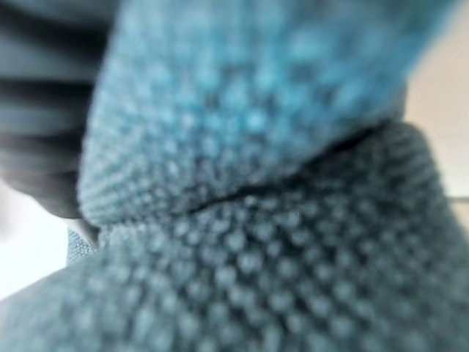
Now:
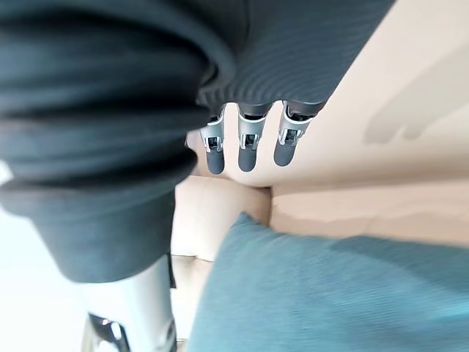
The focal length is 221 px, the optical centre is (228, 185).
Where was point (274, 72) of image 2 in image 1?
moved
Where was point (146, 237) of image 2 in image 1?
on the gripper
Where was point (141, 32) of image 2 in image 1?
moved
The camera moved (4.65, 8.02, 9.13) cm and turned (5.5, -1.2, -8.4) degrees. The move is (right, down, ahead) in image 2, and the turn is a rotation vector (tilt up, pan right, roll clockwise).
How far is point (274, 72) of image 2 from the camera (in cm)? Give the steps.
In image 1: it moved, so can't triangulate
Depth ≈ 7.0 cm
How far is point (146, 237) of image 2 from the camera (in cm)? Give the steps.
In image 1: it moves with the camera, so can't triangulate
Depth ≈ 8.4 cm
